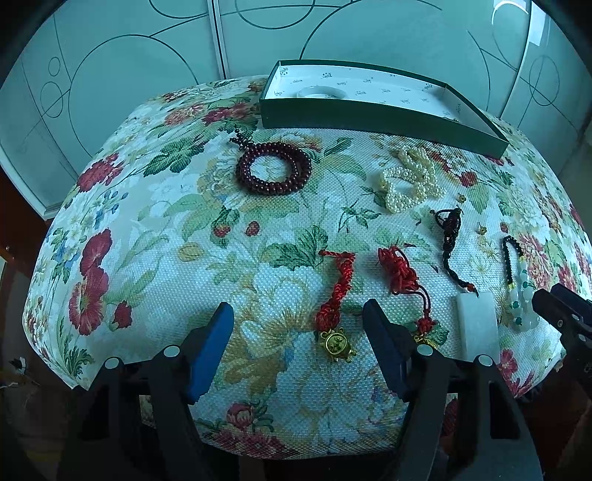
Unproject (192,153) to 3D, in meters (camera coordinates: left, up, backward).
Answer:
(0.112, 0.099, -0.207)

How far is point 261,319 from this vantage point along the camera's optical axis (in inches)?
4.84

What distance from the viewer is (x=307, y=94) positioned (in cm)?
27.1

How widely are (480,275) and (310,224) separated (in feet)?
0.45

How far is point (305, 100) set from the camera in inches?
7.48

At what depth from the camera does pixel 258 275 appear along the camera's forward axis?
0.14 meters

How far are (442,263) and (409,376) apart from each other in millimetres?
104

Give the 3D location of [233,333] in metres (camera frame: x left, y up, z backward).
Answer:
(0.037, -0.049, -0.119)

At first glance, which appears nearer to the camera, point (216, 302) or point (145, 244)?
point (216, 302)

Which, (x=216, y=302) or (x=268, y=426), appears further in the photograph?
(x=216, y=302)

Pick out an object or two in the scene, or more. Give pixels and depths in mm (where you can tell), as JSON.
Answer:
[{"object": "black braided cord", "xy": [450, 237]}, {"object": "gold charm", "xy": [335, 292], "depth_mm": 122}, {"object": "white slab", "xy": [477, 326], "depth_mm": 108}, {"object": "dark red bead bracelet", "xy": [274, 172]}]

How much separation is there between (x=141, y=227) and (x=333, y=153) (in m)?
0.18

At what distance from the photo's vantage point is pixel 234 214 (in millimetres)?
162

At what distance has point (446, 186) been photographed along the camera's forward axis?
0.18 meters

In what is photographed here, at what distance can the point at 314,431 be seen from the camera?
8.9 centimetres

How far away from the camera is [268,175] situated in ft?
0.60

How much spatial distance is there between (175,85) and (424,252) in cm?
58.4

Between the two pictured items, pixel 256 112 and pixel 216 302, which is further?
pixel 256 112
